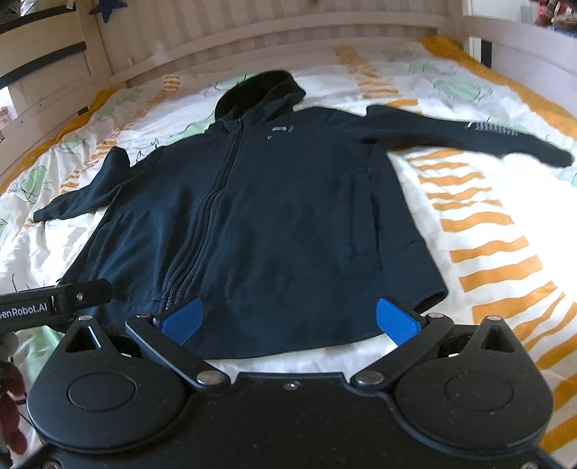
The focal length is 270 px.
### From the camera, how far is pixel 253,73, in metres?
0.882

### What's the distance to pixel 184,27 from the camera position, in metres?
0.970

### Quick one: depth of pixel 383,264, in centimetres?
20.0

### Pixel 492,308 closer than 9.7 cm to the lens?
No

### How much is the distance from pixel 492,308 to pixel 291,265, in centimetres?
17.2

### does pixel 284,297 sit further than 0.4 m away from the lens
No

